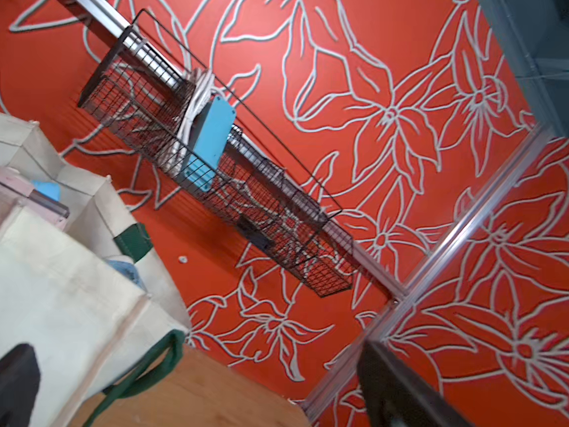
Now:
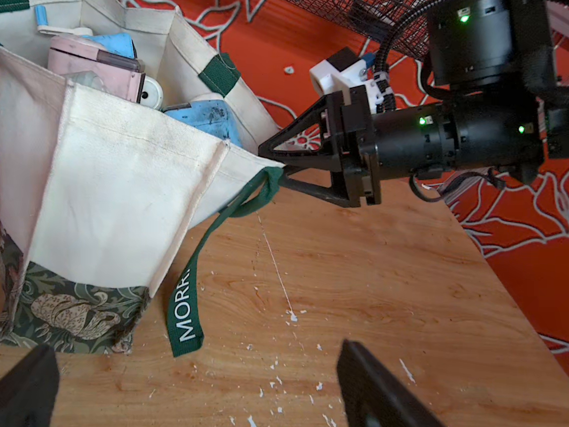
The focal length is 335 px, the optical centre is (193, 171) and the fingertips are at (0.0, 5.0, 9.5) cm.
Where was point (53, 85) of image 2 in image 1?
out of view
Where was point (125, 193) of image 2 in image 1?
[27, 336]
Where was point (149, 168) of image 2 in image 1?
[63, 311]
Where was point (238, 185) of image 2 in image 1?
[144, 348]
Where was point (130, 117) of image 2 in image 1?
[62, 251]
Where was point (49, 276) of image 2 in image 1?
out of view
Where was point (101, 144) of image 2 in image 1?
[21, 273]
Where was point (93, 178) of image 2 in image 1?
out of view
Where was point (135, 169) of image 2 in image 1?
[47, 309]
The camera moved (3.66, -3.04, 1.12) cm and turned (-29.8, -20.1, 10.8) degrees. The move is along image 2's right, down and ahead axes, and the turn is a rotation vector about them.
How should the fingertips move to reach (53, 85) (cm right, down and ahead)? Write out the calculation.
Same point in image 1: out of view, so can't triangulate
Depth ~ 20.9 cm
Right of the camera ~ -8.7 cm
Down from the camera ~ -5.1 cm
Offset = (right, down, depth) - fingertips = (-8.7, -5.1, 20.9) - (0.0, 5.0, 9.5) = (-8.7, -10.1, 11.4) cm
If I closed now, would that point be between the fingertips? no
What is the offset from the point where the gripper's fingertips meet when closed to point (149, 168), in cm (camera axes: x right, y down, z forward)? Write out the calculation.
Same point in image 1: (63, 311)
Lens distortion: small
Without the rotation = (63, 311) rotated by (29.8, 20.1, -10.8) degrees = (202, 134)
Parallax in x = 202 - 149 = 53 px
Pixels from centre = 202 - 193 = 9 px
Depth = (focal length * move right - pixels from centre * move ahead) / parallax = (335 * 3.66 - 9 * 1.12) / 53 = (1226.1 - 10.08) / 53 = 1216.02 / 53 = 22.9 cm
Right of the camera = (x - centre x) * depth / focal length = (149 - 193) * 22.9 / 335 = -3.0 cm
Down from the camera = (y - centre y) * depth / focal length = (168 - 171) * 22.9 / 335 = -0.2 cm
Offset = (right, down, depth) - fingertips = (-3.0, -0.2, 22.9) - (0.0, 5.0, 9.5) = (-3.0, -5.2, 13.4) cm
If I closed now, would that point be between the fingertips? no
